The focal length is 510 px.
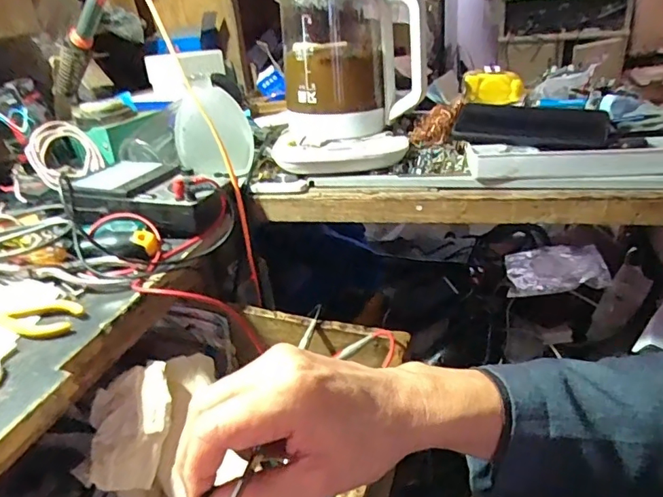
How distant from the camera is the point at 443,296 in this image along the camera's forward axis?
0.90m

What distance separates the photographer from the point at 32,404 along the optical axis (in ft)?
1.10

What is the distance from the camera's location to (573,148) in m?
0.52

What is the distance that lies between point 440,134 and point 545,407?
0.39 meters

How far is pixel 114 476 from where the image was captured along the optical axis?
396mm

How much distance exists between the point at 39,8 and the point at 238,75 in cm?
42.6

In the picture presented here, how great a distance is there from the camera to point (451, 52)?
7.806 feet

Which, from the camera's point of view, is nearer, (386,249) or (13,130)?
(13,130)

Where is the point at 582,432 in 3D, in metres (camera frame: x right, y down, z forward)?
(0.150, 0.110, 0.303)

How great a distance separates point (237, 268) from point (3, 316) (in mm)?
291

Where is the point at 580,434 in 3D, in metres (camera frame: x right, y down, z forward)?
(0.149, 0.111, 0.302)

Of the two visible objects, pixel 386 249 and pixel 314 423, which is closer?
pixel 314 423

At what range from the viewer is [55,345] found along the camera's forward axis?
0.39m

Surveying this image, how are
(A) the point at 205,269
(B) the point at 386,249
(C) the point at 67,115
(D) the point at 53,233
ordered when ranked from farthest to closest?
1. (B) the point at 386,249
2. (C) the point at 67,115
3. (A) the point at 205,269
4. (D) the point at 53,233

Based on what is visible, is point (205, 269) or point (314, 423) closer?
point (314, 423)

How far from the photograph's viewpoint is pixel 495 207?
0.54 metres

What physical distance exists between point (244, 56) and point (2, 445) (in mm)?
971

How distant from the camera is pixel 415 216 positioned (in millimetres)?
565

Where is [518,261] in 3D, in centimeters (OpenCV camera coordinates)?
(31.9, 2.3, 86.2)

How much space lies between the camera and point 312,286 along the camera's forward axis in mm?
913

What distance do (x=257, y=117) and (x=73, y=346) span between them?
507mm

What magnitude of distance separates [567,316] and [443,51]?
174.7cm

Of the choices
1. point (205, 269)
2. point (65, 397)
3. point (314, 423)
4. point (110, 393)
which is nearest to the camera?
point (314, 423)
